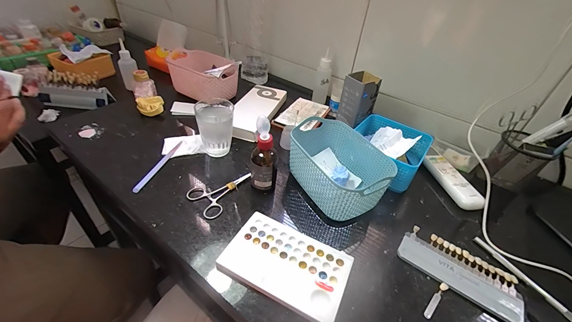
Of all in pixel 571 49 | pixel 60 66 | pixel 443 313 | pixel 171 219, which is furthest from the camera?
pixel 60 66

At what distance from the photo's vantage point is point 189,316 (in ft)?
1.380

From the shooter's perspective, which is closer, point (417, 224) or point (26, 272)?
point (417, 224)

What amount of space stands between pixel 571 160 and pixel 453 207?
0.328 meters

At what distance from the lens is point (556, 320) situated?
341 millimetres

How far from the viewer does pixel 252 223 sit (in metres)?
0.374

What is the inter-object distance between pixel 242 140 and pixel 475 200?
0.442 metres

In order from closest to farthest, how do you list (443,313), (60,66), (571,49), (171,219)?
(443,313), (171,219), (571,49), (60,66)

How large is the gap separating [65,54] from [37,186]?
48.0 cm

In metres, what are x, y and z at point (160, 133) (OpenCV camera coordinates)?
(-0.268, -0.058, 0.552)

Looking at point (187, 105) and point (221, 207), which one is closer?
point (221, 207)

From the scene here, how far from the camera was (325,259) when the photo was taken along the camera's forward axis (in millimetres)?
338

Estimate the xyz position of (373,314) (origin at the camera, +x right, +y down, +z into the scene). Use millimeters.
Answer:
(101, 177, 298)

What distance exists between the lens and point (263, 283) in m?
0.304

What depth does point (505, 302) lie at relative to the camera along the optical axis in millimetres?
320

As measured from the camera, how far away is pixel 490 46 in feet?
2.561

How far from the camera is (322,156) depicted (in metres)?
0.510

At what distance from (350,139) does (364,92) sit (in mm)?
107

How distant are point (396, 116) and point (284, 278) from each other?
23.54 inches

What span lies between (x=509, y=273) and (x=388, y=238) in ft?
0.524

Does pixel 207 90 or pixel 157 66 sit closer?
pixel 207 90

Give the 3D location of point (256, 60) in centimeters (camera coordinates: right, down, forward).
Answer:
(-9.3, -31.6, 81.0)

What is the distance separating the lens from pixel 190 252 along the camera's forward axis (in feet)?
1.119
